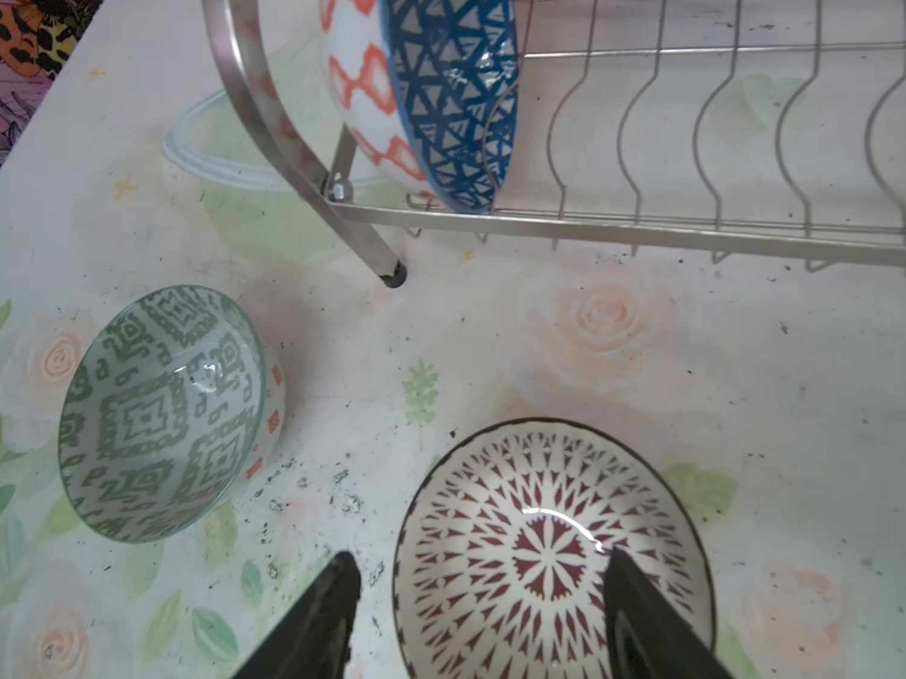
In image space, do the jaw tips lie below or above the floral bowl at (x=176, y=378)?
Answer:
Below.
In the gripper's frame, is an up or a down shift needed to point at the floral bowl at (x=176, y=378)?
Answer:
Down.
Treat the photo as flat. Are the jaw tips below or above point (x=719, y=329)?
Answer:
Below.
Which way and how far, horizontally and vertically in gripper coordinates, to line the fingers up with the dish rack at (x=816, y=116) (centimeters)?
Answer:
Right 19.3 cm and up 9.3 cm.
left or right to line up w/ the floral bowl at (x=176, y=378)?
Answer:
Left.
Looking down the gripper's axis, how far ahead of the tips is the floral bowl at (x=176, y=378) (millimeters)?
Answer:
151 mm.
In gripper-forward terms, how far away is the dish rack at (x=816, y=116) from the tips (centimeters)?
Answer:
19.3 cm.
